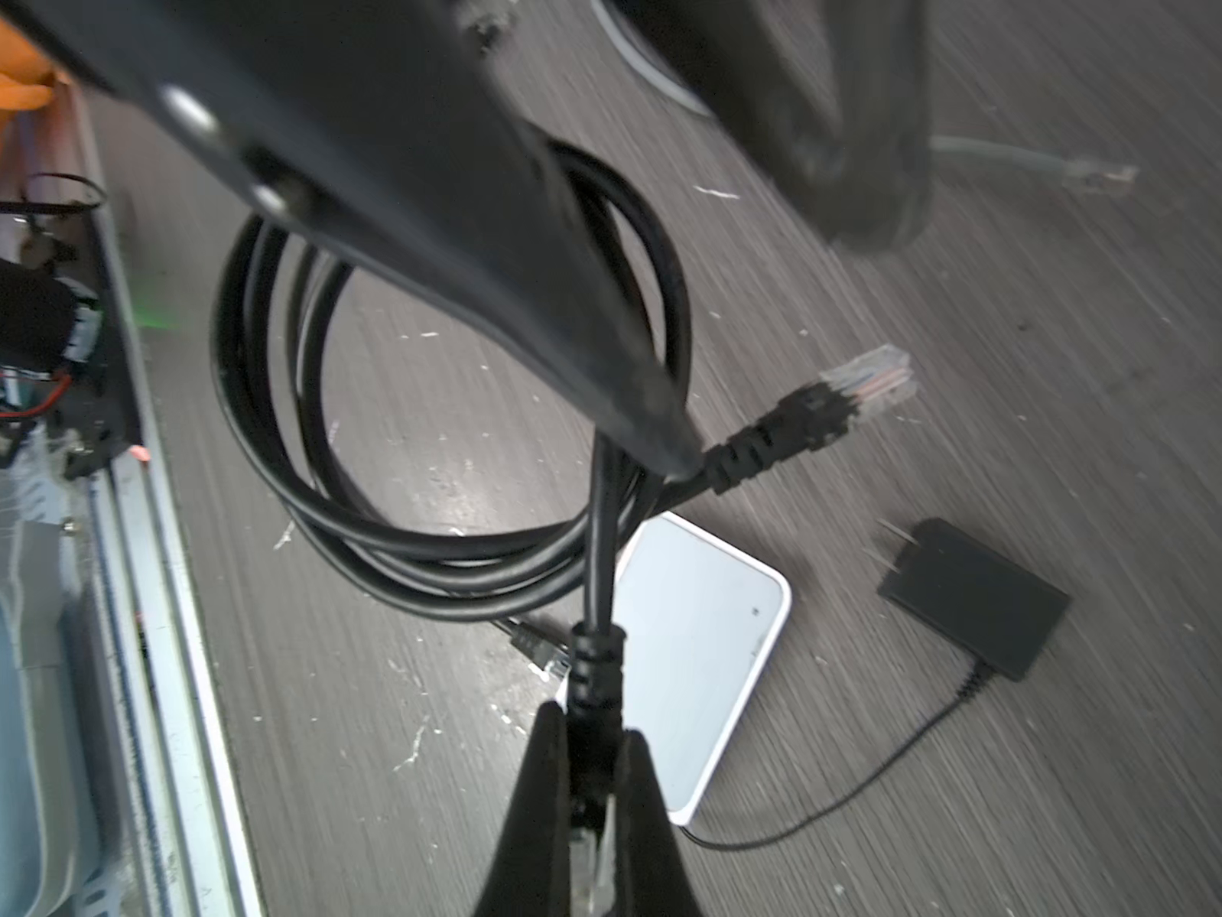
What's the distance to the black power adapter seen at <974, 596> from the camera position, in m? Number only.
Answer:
0.187
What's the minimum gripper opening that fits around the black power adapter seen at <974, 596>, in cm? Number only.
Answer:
3.5
